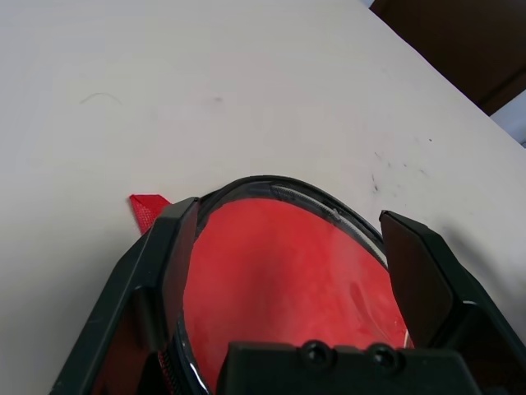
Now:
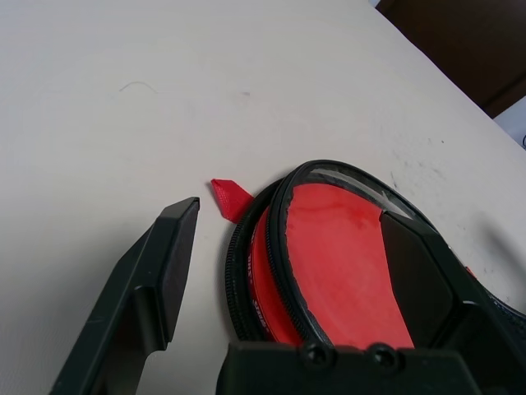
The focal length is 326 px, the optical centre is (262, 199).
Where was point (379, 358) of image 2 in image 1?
on the gripper
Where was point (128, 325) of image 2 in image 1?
on the gripper
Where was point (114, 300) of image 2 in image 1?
on the gripper
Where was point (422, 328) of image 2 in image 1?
on the gripper
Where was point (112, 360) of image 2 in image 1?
on the gripper
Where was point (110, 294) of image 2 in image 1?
on the gripper
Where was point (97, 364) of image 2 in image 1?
on the gripper
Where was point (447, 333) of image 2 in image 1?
on the gripper
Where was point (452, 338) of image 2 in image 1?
on the gripper
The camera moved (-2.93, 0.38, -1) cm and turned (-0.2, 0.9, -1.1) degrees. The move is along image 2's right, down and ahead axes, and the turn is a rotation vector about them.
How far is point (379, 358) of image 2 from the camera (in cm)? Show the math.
Same point in image 1: it moves with the camera, so can't triangulate
Estimated depth ≈ 6.1 cm
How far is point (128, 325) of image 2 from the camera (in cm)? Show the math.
Same point in image 1: it moves with the camera, so can't triangulate
Estimated depth ≈ 7.4 cm
